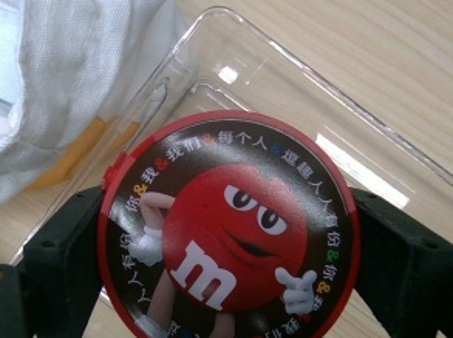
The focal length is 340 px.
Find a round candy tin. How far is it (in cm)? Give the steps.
Pixel: (228, 227)
Edge pixels: (98, 239), (359, 239)
Apparent size = 359 - 98 = 261 px
Physical size ≈ 5.9 cm
Depth = focal length · physical size / apparent size = 340 · 5.9 / 261 = 7.7 cm
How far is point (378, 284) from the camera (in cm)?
7.6
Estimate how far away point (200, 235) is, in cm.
7.3
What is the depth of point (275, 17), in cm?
22.0
